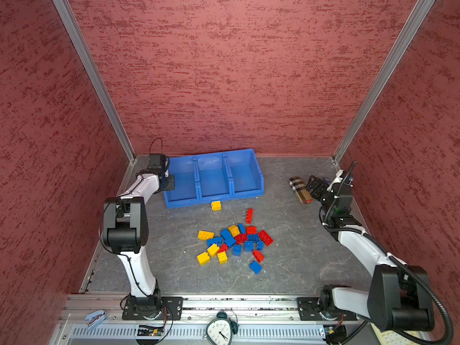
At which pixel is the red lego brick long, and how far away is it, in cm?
(263, 235), 92.1 cm
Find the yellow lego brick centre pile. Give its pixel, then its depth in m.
(233, 229), 0.921 m
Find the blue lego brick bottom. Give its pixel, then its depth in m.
(254, 266), 0.861 m
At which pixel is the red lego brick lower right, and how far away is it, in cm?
(257, 255), 86.4 cm
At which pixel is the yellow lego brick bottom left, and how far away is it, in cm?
(203, 259), 85.2 cm
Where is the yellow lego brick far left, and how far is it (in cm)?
(204, 235), 92.5 cm
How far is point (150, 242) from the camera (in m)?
0.924
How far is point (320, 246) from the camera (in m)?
0.913
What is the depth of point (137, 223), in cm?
52.8
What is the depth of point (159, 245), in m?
0.913
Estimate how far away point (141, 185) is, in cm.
63.1
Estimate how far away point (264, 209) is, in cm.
102.6
